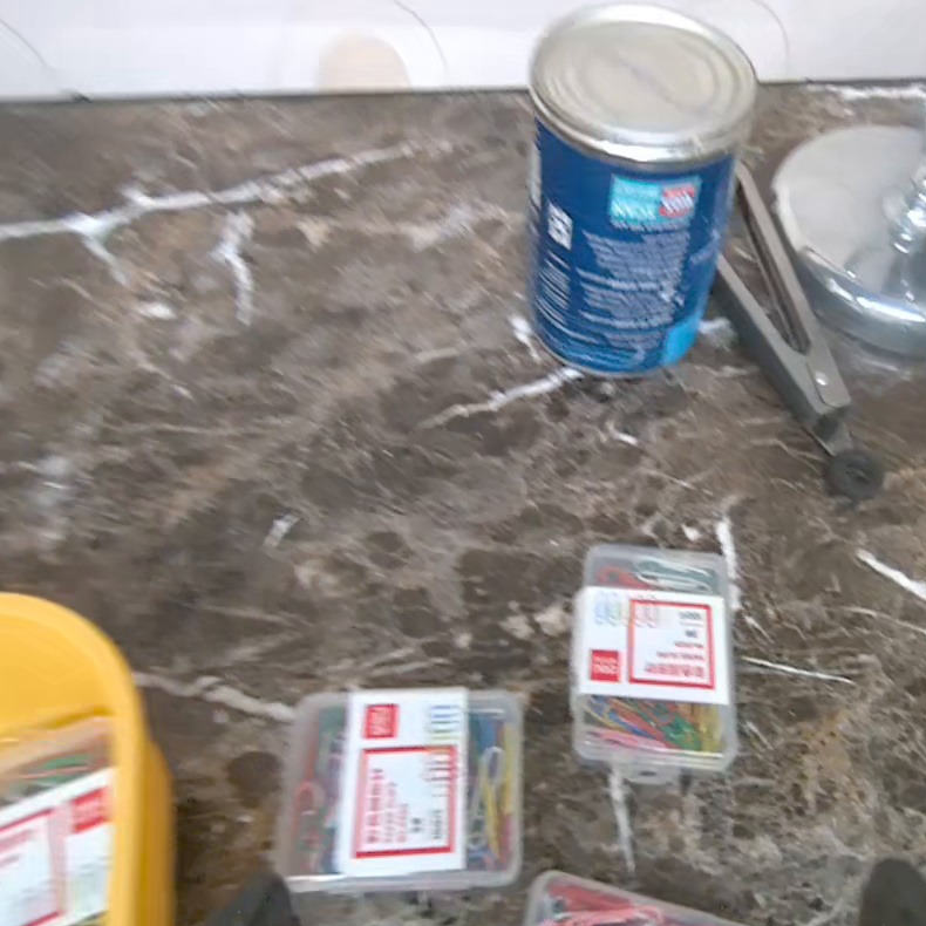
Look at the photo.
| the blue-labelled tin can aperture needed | 7.6 centimeters |
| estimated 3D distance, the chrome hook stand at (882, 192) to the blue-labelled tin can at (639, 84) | 18.2 centimeters |
